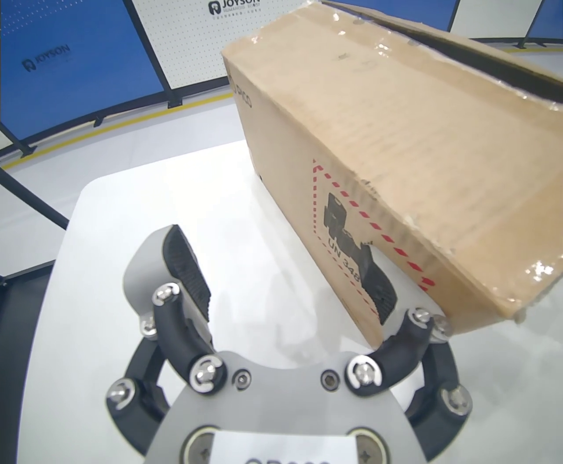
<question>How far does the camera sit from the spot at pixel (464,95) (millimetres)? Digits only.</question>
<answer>107</answer>
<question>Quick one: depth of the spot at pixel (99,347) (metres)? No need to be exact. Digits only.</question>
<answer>0.22</answer>
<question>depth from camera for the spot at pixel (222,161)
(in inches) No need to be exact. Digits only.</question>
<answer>14</answer>
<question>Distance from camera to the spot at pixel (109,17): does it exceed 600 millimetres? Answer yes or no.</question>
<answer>yes</answer>
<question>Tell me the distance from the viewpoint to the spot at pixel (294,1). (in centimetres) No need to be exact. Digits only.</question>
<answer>157</answer>
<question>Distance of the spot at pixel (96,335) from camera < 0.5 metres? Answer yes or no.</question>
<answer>yes</answer>
